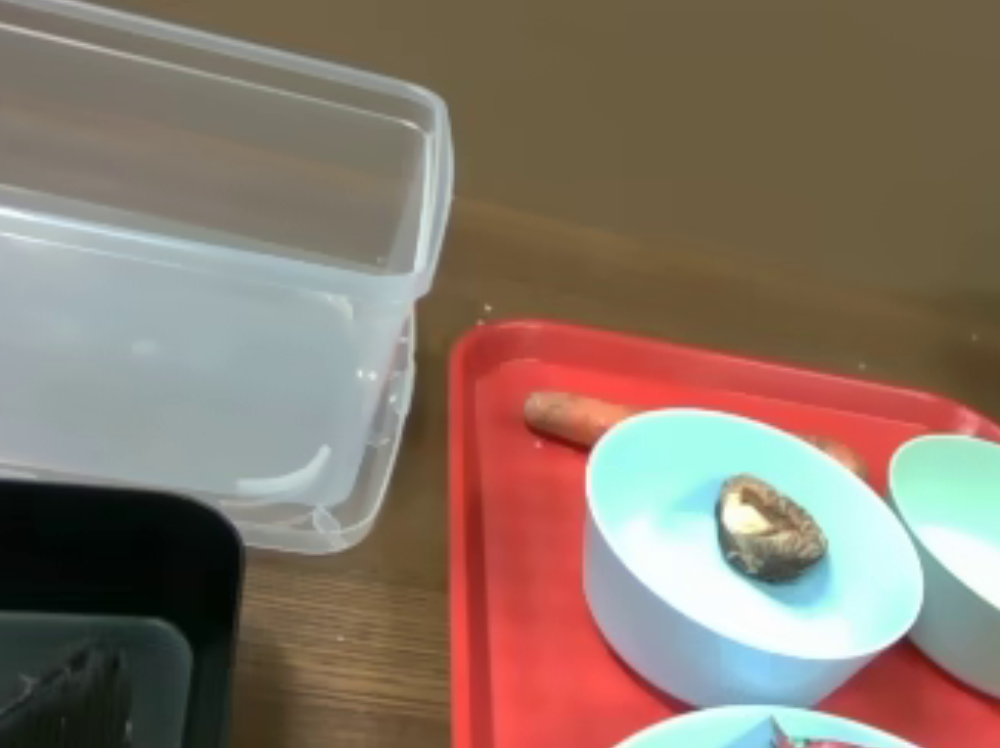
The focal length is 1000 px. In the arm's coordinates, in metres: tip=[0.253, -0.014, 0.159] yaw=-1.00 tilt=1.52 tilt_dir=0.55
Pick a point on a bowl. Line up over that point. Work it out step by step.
Bowl: pixel (734, 642)
Spot straight below the gripper: below the picture
Offset right in the picture ≈ 0.073 m
Offset up in the picture ≈ 0.142 m
Picture right, in the arm's axes = (cos(yaw), sin(yaw)) = (cos(-1.00), sin(-1.00)) = (0.540, -0.841)
Picture up, in the arm's axes = (-sin(yaw), cos(yaw)) = (0.841, 0.540)
Move = offset right × picture right + offset up × picture up = 0.073 × (0.540, -0.841) + 0.142 × (0.841, 0.540) = (0.159, 0.015) m
Target = tip + move = (0.253, -0.014) + (0.159, 0.015) = (0.412, 0.001) m
Length of the move = √(0.159² + 0.015²) = 0.160 m
Already lined up (within 0.02 m)? 0.160 ≥ 0.02, so no
